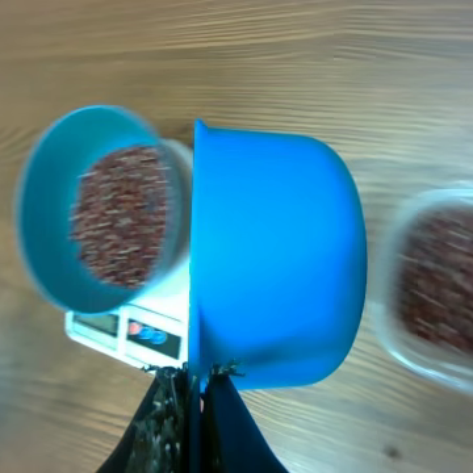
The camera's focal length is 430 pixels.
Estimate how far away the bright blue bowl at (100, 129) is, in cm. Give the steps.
Real size ≈ 16.9 cm
Edges: (98, 105), (98, 313)
Size in the image = 313 − 105 = 208 px
Distance = focal length × real size / size in the image = 430 × 16.9 / 208 = 34.9 cm
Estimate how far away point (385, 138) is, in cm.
33.3
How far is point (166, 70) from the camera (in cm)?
43.3
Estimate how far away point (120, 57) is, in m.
0.46
